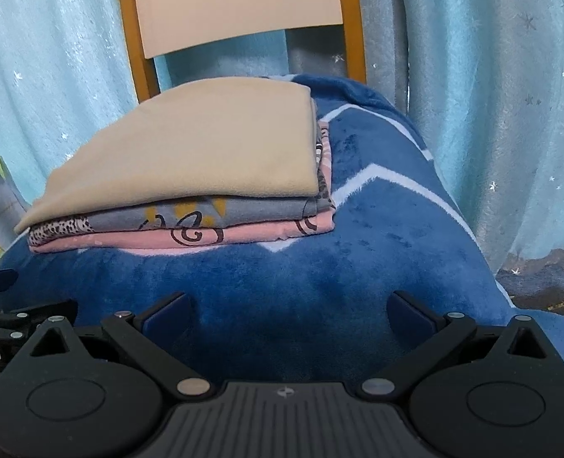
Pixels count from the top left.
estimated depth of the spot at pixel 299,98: 25.0 cm
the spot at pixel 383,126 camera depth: 30.0 cm
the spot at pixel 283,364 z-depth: 12.8 cm
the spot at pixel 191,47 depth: 45.3 cm
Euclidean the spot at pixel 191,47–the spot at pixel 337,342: 52.0 cm
